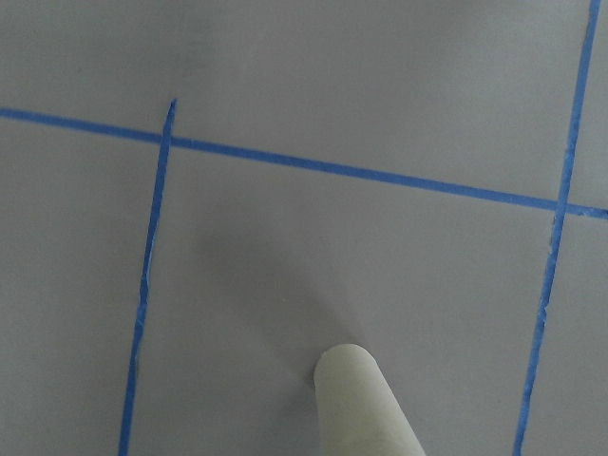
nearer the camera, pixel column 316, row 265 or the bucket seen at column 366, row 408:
The bucket seen at column 366, row 408
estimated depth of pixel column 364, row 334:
43.9 centimetres
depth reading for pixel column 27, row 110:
42.8 centimetres
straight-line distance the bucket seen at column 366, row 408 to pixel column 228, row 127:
28.5 centimetres
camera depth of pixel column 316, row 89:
42.3 centimetres
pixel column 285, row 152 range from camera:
42.8 centimetres
